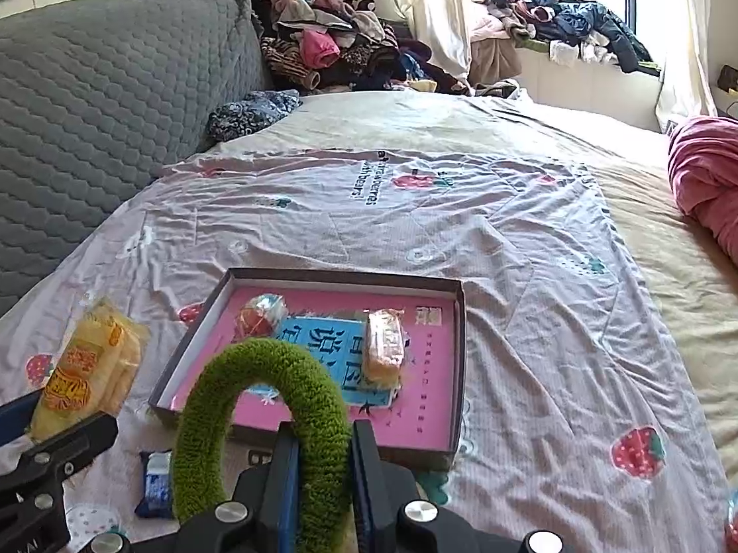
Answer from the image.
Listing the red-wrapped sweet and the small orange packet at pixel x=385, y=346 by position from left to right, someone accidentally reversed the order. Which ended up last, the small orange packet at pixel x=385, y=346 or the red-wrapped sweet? the red-wrapped sweet
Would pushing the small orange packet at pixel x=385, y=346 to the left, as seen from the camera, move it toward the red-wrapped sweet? yes
